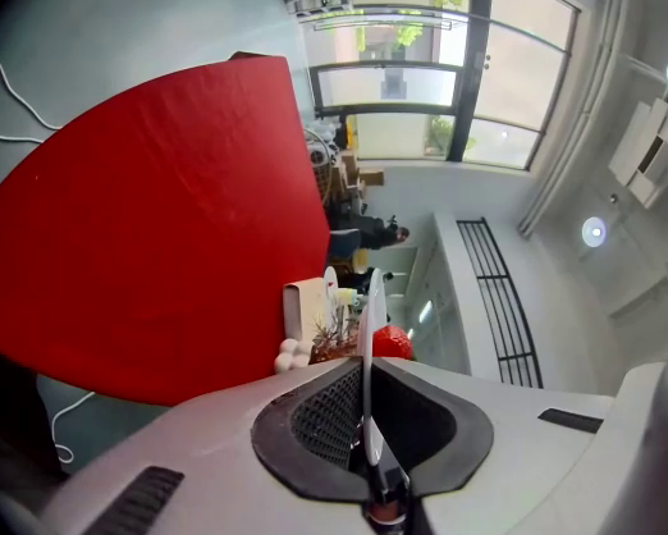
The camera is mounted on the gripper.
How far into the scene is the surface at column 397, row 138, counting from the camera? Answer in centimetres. 314.7 cm
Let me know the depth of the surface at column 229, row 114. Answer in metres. 0.254 m
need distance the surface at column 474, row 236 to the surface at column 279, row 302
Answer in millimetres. 4673 mm
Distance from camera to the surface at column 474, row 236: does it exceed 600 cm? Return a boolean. False
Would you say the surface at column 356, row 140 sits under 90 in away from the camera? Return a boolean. False
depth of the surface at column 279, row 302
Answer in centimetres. 46.4 cm
